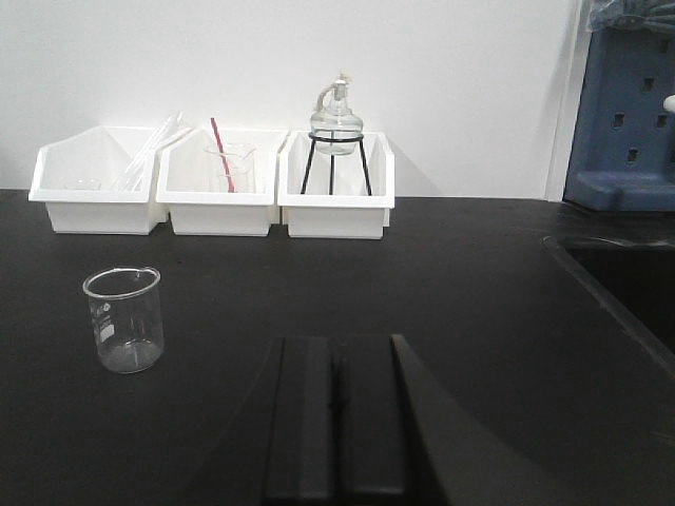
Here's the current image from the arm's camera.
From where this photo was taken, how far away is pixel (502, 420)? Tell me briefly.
Its depth is about 383mm.

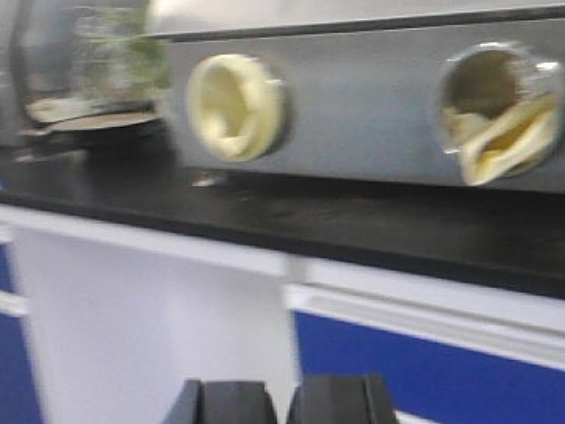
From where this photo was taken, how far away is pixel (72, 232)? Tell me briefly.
Its depth is about 1238mm.

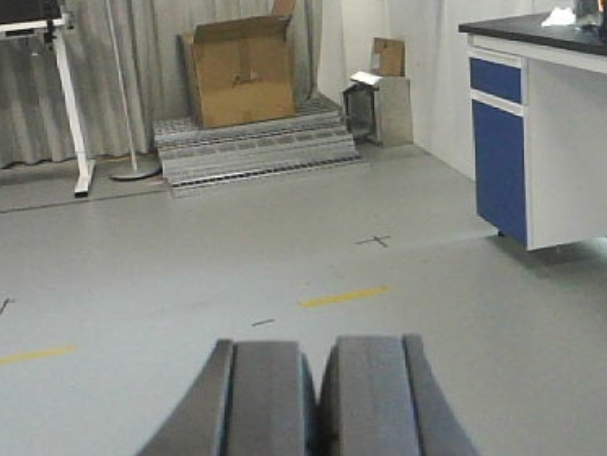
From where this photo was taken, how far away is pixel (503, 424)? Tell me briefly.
Its depth is about 1780mm.

